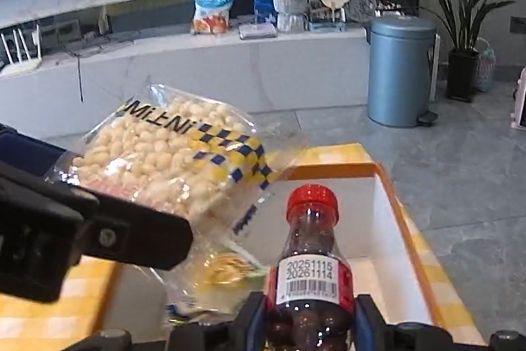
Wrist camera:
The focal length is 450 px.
Input: Suppose the grey bin seen at (399, 77) gets flicked horizontally so it leaves the picture as soon as possible. Does it go right or left?
Output: right
Input: If a gradient fades the image to black at its top edge, which of the red cap seen at (310, 193) or the small red-capped bottle seen at (310, 282) would be dimmed more?
Output: the red cap
